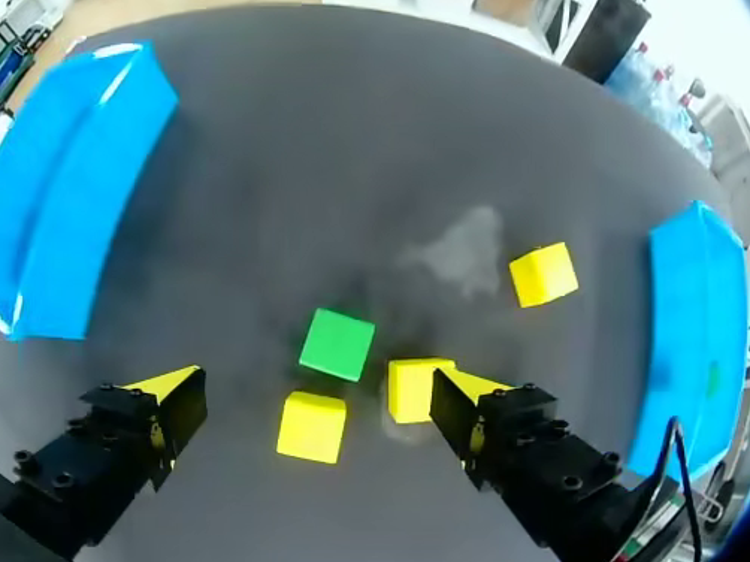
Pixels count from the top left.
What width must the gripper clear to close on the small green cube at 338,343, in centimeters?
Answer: About 2.9 centimeters across.
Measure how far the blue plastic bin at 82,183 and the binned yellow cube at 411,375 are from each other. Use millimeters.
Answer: Best guess: 221 millimeters.
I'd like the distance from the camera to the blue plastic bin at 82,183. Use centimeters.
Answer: Roughly 15.0 centimeters.
